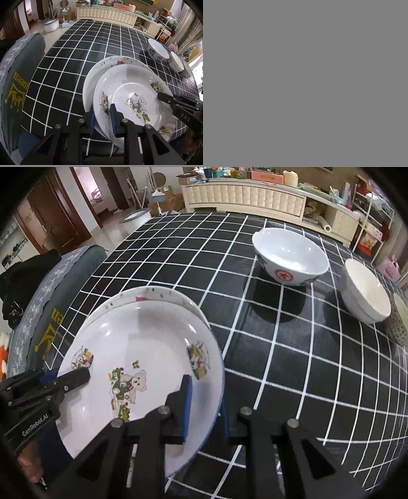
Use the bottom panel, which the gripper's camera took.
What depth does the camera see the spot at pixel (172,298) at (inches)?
6.1 inches from the camera.
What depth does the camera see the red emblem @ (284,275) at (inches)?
6.2 inches from the camera.
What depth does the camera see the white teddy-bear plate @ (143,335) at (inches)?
6.2 inches from the camera.
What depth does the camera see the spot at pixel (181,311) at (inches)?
5.8 inches from the camera.
